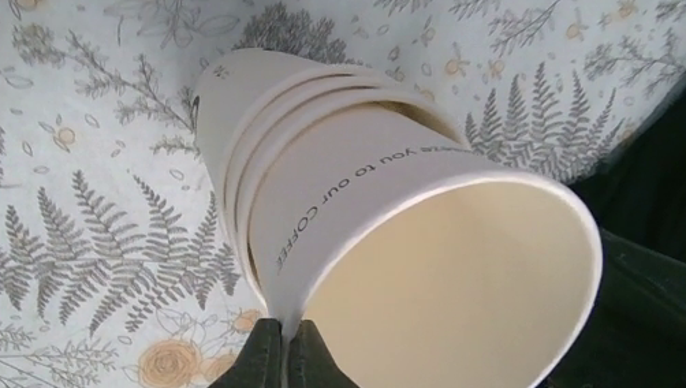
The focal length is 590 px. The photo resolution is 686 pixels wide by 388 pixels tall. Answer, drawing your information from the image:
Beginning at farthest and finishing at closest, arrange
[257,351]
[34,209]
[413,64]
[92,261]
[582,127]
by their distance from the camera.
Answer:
[582,127] → [413,64] → [92,261] → [34,209] → [257,351]

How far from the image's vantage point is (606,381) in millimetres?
223

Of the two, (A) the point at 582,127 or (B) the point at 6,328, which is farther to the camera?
(A) the point at 582,127

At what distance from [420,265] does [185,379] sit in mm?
236

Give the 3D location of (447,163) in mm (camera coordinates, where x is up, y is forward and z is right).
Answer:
(6, 132, 23)

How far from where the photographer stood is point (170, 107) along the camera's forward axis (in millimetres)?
299

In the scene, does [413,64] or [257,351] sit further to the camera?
[413,64]

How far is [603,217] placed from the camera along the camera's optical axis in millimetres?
438

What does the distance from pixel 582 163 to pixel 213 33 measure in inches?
11.27

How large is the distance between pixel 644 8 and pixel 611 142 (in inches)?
3.61

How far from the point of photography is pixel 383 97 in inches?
6.94

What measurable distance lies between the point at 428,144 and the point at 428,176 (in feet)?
0.065

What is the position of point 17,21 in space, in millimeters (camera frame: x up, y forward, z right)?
(76, 255, -144)

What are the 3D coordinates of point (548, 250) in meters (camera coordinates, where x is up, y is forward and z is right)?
(-0.016, 0.163, 0.055)

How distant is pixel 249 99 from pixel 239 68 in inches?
1.98

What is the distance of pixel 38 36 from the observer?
0.857 ft

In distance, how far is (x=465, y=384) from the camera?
6.92 inches

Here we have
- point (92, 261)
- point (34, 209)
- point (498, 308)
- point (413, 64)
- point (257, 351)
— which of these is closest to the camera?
point (257, 351)

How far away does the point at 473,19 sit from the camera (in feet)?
1.170

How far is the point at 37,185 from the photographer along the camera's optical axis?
0.284 metres

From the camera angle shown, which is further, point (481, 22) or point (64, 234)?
point (481, 22)

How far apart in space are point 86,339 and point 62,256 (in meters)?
0.057

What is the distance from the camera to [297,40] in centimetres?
31.5
